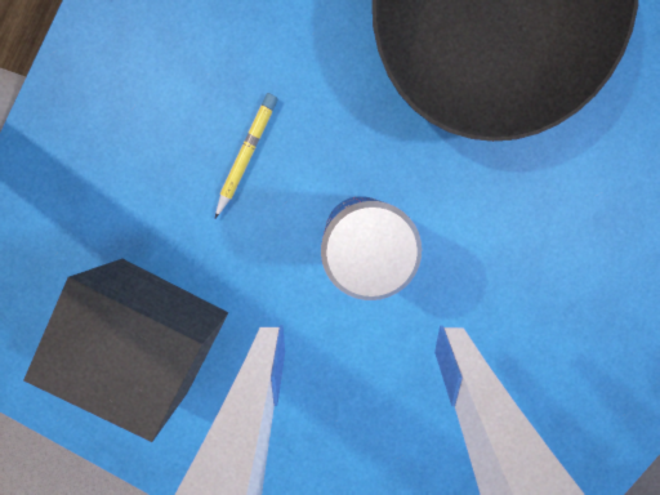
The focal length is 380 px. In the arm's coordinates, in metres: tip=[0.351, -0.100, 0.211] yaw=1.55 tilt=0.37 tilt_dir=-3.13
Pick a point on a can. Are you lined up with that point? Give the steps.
Can: at (370, 249)
Where the gripper would land: (348, 266)
Gap right in the picture ≈ 0.014 m
Gap up in the picture ≈ 0.011 m
Picture right, in the arm's axes = (cos(yaw), sin(yaw)) = (cos(1.55), sin(1.55)) = (0.021, 1.000)
Picture up, in the arm's axes = (-sin(yaw), cos(yaw)) = (-1.000, 0.021)
Move = gap right × picture right + gap up × picture up = 0.014 × (0.021, 1.000) + 0.011 × (-1.000, 0.021) = (-0.011, 0.014) m
New position = tip + move = (0.351, -0.100) + (-0.011, 0.014) = (0.340, -0.086) m
Distance to move = √((-0.011)² + 0.014²) = 0.018 m
Lined up (within 0.02 m)? 0.018 < 0.02, so yes
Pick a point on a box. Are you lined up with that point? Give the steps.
Box: at (124, 346)
Where the gripper would land: (348, 266)
Gap right in the picture ≈ -0.177 m
Gap up in the picture ≈ -0.076 m
Picture right, in the arm's axes = (cos(yaw), sin(yaw)) = (cos(1.55), sin(1.55)) = (0.021, 1.000)
Picture up, in the arm's axes = (-sin(yaw), cos(yaw)) = (-1.000, 0.021)
Move = gap right × picture right + gap up × picture up = -0.177 × (0.021, 1.000) + (-0.076) × (-1.000, 0.021) = (0.072, -0.179) m
New position = tip + move = (0.351, -0.100) + (0.072, -0.179) = (0.423, -0.279) m
Distance to move = √(0.072² + (-0.179)²) = 0.193 m
Lined up (within 0.02 m)? 0.193 ≥ 0.02, so no
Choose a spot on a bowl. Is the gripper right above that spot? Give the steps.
Bowl: at (500, 59)
Where the gripper would land: (348, 266)
Gap right in the picture ≈ 0.136 m
Gap up in the picture ≈ 0.162 m
Picture right, in the arm's axes = (cos(yaw), sin(yaw)) = (cos(1.55), sin(1.55)) = (0.021, 1.000)
Picture up, in the arm's axes = (-sin(yaw), cos(yaw)) = (-1.000, 0.021)
Move = gap right × picture right + gap up × picture up = 0.136 × (0.021, 1.000) + 0.162 × (-1.000, 0.021) = (-0.159, 0.139) m
New position = tip + move = (0.351, -0.100) + (-0.159, 0.139) = (0.192, 0.039) m
Distance to move = √((-0.159)² + 0.139²) = 0.211 m
Lined up (within 0.02 m)? 0.211 ≥ 0.02, so no
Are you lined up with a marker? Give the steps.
Marker: at (246, 151)
Where the gripper would land: (348, 266)
Gap right in the picture ≈ -0.090 m
Gap up in the picture ≈ 0.082 m
Picture right, in the arm's axes = (cos(yaw), sin(yaw)) = (cos(1.55), sin(1.55)) = (0.021, 1.000)
Picture up, in the arm's axes = (-sin(yaw), cos(yaw)) = (-1.000, 0.021)
Move = gap right × picture right + gap up × picture up = -0.090 × (0.021, 1.000) + 0.082 × (-1.000, 0.021) = (-0.084, -0.088) m
New position = tip + move = (0.351, -0.100) + (-0.084, -0.088) = (0.267, -0.188) m
Distance to move = √((-0.084)² + (-0.088)²) = 0.122 m
Lined up (within 0.02 m)? 0.122 ≥ 0.02, so no
